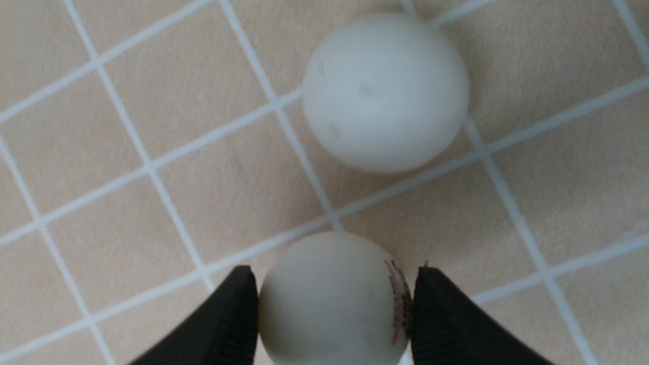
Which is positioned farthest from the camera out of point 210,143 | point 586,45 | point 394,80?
point 210,143

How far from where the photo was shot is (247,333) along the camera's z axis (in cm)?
9.8

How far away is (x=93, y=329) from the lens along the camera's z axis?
157mm

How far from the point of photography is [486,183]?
0.128 metres

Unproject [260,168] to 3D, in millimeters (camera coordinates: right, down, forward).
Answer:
(-20, -6, 140)

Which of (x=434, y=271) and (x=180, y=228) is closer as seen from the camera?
(x=434, y=271)

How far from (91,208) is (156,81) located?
4.8 centimetres

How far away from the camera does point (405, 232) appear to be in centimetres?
13.4

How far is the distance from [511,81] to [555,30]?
0.055 feet

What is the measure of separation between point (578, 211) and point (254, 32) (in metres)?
0.105

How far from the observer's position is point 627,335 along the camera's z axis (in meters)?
0.124

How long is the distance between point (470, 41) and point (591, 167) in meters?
0.047

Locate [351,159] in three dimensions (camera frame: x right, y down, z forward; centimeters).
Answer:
(0.6, -0.7, 10.8)

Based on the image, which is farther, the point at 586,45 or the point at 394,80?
the point at 586,45

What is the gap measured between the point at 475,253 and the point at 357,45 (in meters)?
0.069

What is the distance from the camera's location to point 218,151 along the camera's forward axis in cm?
14.2

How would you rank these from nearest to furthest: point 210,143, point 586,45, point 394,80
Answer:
point 394,80
point 586,45
point 210,143

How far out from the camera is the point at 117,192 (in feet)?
0.493

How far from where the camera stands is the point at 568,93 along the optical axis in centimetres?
12.2

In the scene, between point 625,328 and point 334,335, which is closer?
point 334,335

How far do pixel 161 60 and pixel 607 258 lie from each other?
0.141 meters

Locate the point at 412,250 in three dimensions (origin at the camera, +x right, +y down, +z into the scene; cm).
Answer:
(2.5, 1.8, 13.4)

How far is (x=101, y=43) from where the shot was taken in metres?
0.147
